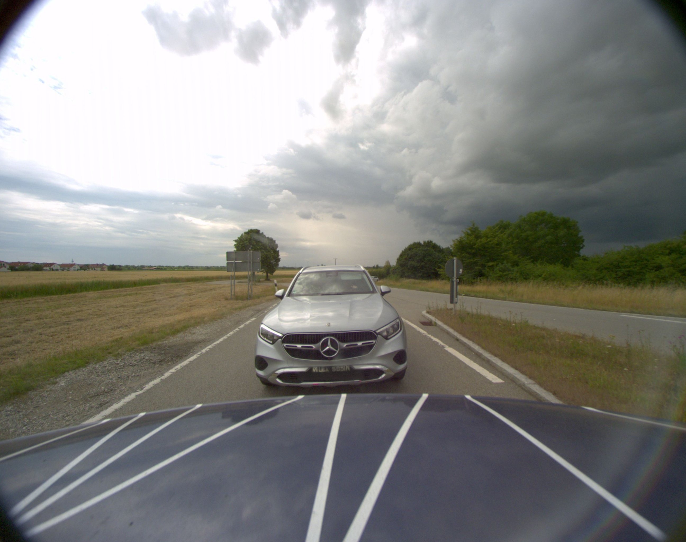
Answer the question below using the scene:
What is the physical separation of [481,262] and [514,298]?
375 inches

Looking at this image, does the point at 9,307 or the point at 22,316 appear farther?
the point at 9,307

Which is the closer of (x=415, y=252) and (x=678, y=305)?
(x=678, y=305)

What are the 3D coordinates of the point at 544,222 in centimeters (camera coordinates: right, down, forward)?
(2079, -532, 2502)

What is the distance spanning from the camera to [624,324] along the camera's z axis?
7.20 m

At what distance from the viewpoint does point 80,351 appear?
5537 millimetres

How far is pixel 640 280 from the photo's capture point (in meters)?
16.5

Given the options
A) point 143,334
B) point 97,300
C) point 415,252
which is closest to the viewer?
point 143,334

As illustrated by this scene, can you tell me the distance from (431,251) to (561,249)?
62.2 ft

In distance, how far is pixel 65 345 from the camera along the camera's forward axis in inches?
236

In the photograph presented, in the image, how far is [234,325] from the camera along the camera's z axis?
7631 mm

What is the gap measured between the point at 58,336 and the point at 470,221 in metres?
28.1

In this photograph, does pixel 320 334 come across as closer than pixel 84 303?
Yes

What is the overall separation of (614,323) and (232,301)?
16.3m

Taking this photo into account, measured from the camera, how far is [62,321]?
8923mm

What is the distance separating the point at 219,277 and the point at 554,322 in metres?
50.1

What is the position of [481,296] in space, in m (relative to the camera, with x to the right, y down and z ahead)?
(8.31, 1.38, 14.56)

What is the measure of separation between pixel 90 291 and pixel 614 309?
111ft

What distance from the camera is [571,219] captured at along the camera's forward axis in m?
24.1

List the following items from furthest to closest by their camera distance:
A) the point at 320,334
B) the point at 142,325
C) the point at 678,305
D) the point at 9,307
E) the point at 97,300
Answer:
the point at 97,300 → the point at 9,307 → the point at 678,305 → the point at 142,325 → the point at 320,334

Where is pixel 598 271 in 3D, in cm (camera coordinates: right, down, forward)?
(1951, -15, 1850)

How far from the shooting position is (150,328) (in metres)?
7.72

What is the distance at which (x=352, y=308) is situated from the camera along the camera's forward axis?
359cm
